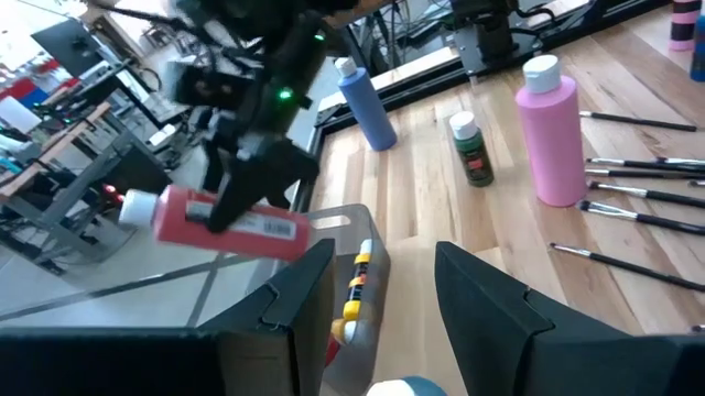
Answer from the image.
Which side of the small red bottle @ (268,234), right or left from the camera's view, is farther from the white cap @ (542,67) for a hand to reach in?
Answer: left
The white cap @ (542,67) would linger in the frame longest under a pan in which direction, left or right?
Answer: right
